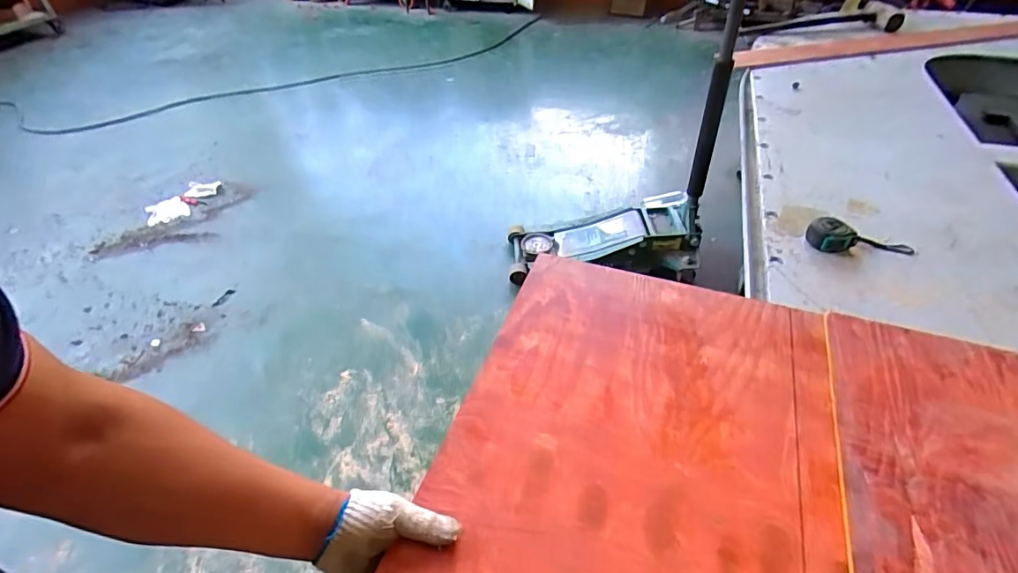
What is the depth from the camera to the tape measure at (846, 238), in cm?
90.7
